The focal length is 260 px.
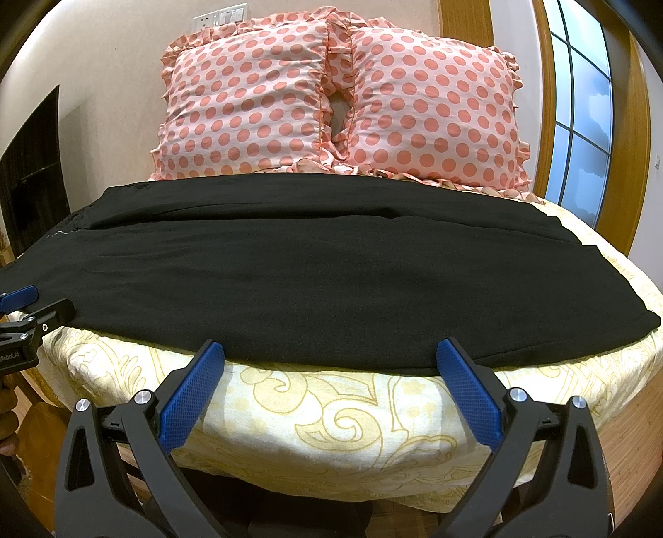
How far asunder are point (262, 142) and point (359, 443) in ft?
1.71

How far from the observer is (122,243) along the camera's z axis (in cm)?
21.9

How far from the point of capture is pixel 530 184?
0.59 meters

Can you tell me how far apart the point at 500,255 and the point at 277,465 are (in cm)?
22.0

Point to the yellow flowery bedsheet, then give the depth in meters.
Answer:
[331, 421], 0.087 meters

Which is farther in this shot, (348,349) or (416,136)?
(416,136)

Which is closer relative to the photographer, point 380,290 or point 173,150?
point 380,290

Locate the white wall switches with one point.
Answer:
[219,15]

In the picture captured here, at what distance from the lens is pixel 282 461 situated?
3.23 inches

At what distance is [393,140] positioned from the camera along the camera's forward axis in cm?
43.3

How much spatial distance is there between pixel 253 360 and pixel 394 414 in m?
0.07

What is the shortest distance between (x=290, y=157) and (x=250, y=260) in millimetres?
363

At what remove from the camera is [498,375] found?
3.95 inches

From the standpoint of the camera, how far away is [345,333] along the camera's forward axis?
12.4 cm

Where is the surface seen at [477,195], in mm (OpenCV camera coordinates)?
(243, -122, 357)

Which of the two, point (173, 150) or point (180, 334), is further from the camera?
point (173, 150)

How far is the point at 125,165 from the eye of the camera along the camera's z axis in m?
0.62

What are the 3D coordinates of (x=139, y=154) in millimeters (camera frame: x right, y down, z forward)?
(-622, -376, 600)

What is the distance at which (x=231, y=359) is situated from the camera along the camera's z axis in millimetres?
114
